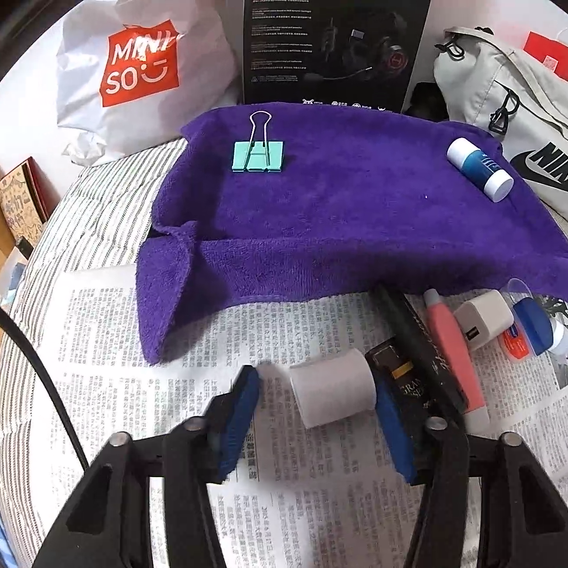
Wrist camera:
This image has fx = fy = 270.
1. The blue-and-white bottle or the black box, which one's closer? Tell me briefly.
Looks like the black box.
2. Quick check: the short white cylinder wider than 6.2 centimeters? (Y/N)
N
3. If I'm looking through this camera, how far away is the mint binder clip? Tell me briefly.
I'd say 19.5 centimeters.
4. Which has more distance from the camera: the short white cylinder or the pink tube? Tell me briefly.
the pink tube
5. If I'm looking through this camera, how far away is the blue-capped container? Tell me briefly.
Roughly 11.8 centimeters.
